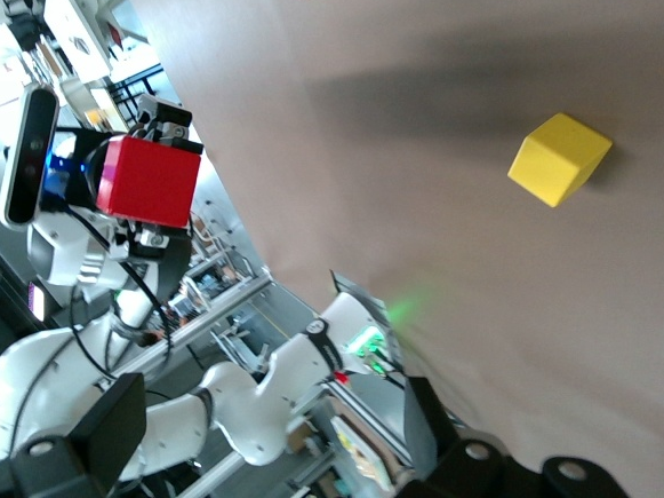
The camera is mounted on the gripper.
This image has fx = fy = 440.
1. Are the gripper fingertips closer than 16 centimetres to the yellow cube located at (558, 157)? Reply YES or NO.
NO.
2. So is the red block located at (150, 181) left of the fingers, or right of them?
Left.
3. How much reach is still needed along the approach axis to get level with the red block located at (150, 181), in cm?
Roughly 14.8 centimetres.
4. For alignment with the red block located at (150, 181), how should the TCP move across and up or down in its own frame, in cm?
Left 9.6 centimetres, then up 7.3 centimetres.
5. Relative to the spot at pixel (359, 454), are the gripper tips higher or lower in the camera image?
Higher.
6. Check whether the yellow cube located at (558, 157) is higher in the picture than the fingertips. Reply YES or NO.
YES.
